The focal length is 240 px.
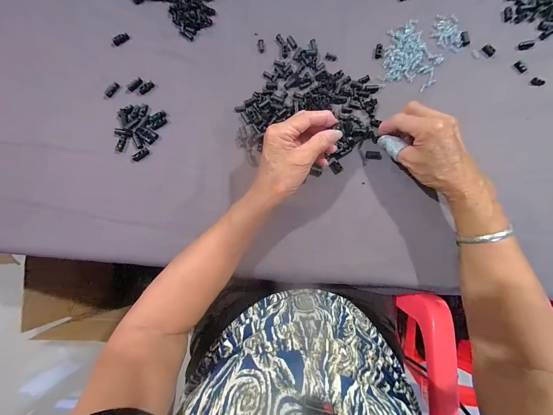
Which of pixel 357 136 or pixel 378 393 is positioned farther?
pixel 357 136

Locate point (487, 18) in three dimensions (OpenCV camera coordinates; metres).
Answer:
(0.327, -0.293, 0.370)

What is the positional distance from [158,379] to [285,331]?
0.146 meters

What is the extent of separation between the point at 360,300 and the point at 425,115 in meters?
0.312

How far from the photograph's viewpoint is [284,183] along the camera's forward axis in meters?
0.268

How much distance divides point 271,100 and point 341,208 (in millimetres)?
189

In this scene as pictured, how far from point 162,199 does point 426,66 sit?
17.30 inches

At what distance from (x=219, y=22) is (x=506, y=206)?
1.967 feet

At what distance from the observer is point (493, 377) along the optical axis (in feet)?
0.855

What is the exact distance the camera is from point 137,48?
1.225 ft

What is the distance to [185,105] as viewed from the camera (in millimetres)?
362

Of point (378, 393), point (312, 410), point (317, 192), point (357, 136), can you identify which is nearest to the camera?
point (312, 410)

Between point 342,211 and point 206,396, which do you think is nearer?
point 206,396

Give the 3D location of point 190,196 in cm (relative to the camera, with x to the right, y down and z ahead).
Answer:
(-12.9, -1.6, 36.0)

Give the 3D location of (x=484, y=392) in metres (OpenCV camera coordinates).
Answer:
(0.227, 0.202, 0.261)

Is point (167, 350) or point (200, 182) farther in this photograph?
point (200, 182)

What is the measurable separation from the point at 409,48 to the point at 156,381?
535 mm

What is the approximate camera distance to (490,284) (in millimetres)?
267

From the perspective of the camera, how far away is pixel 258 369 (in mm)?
238

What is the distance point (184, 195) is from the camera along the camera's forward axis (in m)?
0.358

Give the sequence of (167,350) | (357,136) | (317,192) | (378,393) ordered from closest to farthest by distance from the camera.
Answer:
(378,393) → (167,350) → (357,136) → (317,192)

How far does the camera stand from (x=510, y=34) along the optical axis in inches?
14.38

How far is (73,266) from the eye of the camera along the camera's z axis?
63.6cm
